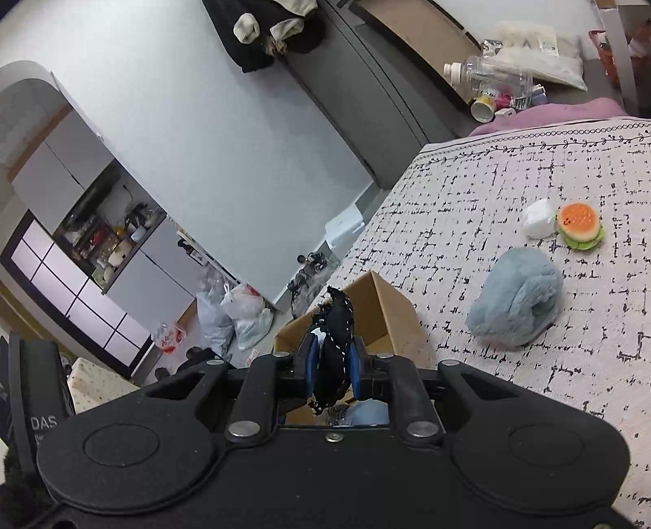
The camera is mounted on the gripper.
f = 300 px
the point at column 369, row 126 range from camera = 1.37 meters
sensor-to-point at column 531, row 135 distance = 0.40 meters
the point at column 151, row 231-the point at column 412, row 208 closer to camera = the point at column 412, row 208
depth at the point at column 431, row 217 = 0.46 meters
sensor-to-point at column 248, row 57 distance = 1.06 meters
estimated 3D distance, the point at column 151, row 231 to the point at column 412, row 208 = 2.23 meters
